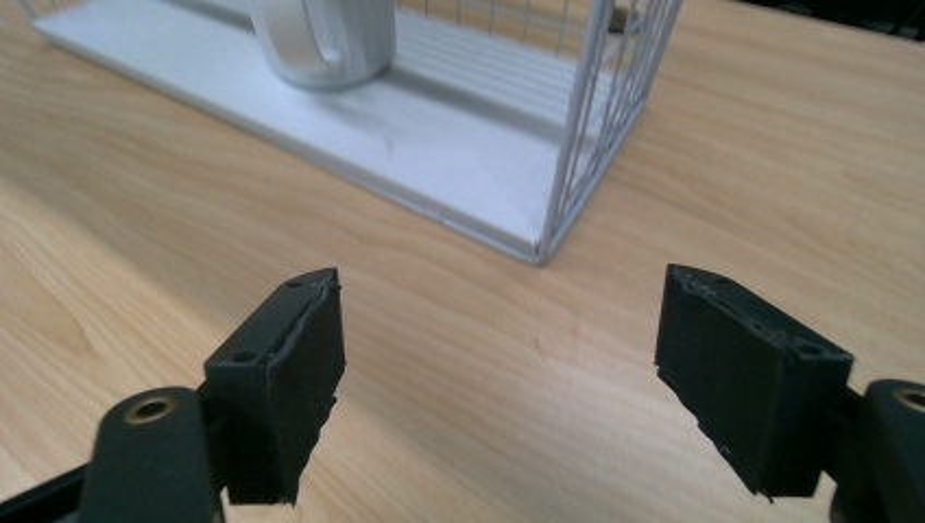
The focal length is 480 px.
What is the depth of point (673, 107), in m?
0.303
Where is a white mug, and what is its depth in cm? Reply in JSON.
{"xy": [326, 38], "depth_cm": 26.5}
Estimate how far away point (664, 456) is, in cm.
17.3
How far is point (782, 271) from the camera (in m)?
0.225
